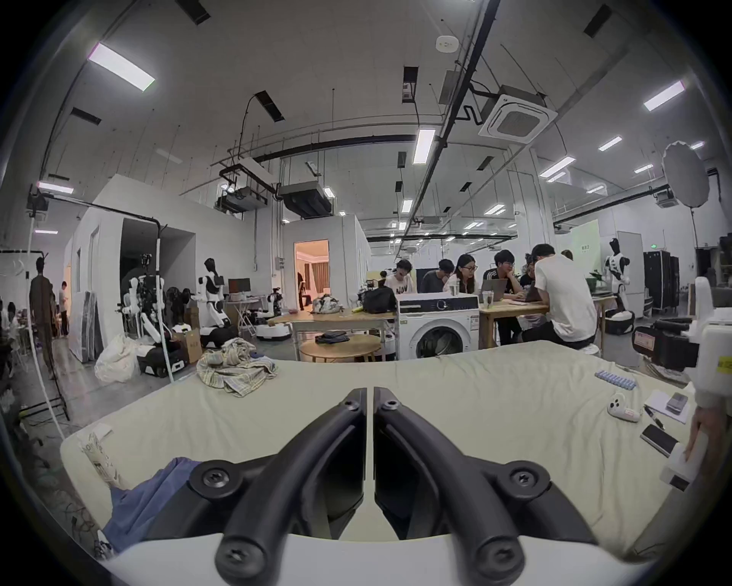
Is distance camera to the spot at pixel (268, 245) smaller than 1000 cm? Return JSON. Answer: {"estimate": true}
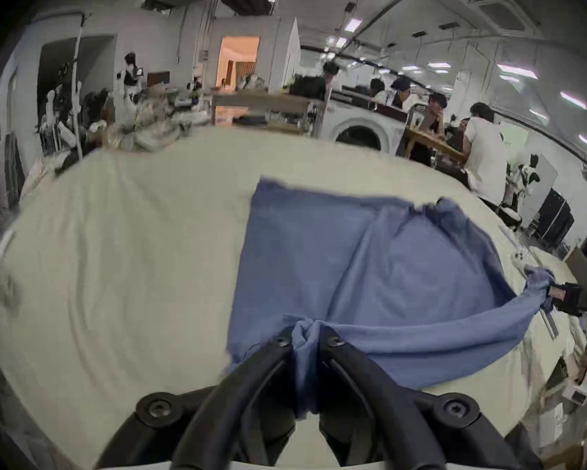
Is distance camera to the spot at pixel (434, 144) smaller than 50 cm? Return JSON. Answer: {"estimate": false}
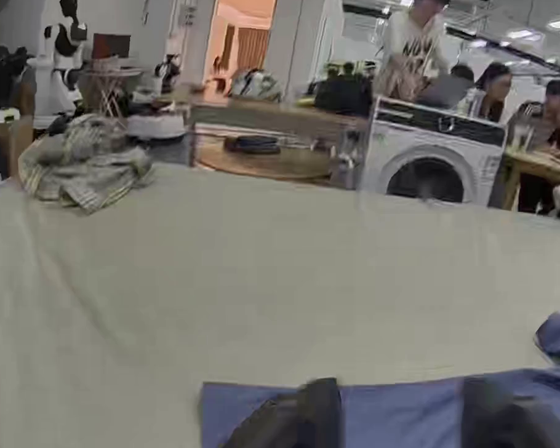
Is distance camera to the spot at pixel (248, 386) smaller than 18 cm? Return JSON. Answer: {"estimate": false}
